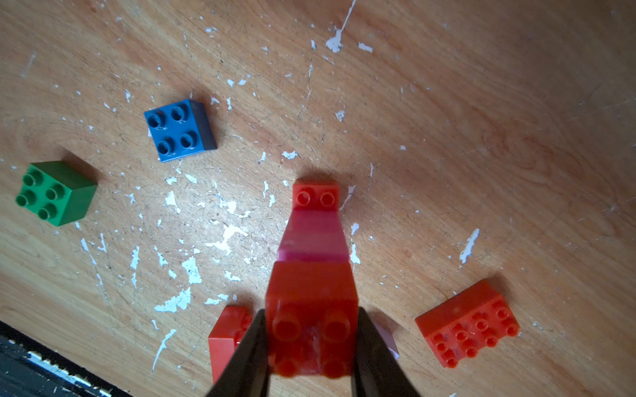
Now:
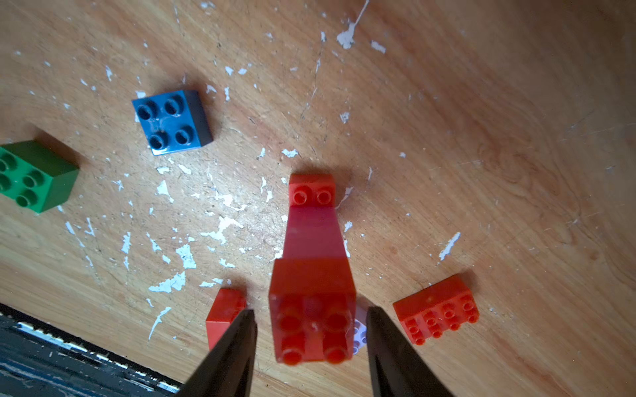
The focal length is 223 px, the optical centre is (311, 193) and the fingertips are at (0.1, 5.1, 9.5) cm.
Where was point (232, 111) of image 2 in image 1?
[234, 119]
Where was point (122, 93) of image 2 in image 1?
[138, 111]
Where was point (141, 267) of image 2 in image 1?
[148, 284]
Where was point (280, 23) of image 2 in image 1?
[274, 37]
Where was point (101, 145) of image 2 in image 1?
[118, 160]
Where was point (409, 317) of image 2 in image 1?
[434, 332]
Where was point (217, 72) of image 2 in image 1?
[220, 85]
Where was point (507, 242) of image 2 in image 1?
[536, 237]
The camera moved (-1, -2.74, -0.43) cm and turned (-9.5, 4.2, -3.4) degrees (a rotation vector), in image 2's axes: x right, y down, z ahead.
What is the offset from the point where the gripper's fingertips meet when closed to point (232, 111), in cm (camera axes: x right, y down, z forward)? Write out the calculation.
Match in image 1: (234, 119)
Lens distortion: small
With the camera's turn undone = (234, 119) rotated by (9.5, -4.2, 3.4) degrees = (215, 67)
Shift in y = 67 − 111 = -44 px
Pixels from centre = 67 − 193 = -126 px
Depth = (focal length × move down − pixels from centre × move ahead) / shift = (223 × (-2.74) − (-126) × (-0.43)) / (-44) = (-611.02 − 54.18) / (-44) = -665.2 / (-44) = 15.1 cm
Right of the camera ≈ -5.3 cm
Down from the camera ≈ -5.2 cm
Offset = (right, down, depth) − fingertips = (-5.3, -5.2, 15.1) − (0.1, 5.1, 9.5) = (-5.4, -10.3, 5.6) cm
Between the fingers? no
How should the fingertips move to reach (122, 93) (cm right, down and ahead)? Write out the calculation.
Match in image 1: (138, 111)
Lens distortion: small
With the camera's turn undone = (138, 111) rotated by (9.5, -4.2, 3.4) degrees = (100, 46)
Shift in y = 46 − 93 = -47 px
Pixels from centre = 46 − 193 = -147 px
Depth = (focal length × move down − pixels from centre × move ahead) / shift = (223 × (-2.74) − (-147) × (-0.43)) / (-47) = (-611.02 − 63.21) / (-47) = -674.23 / (-47) = 14.3 cm
Right of the camera ≈ -12.1 cm
Down from the camera ≈ -6.0 cm
Offset = (right, down, depth) − fingertips = (-12.1, -6.0, 14.3) − (0.1, 5.1, 9.5) = (-12.2, -11.1, 4.8) cm
Between the fingers? no
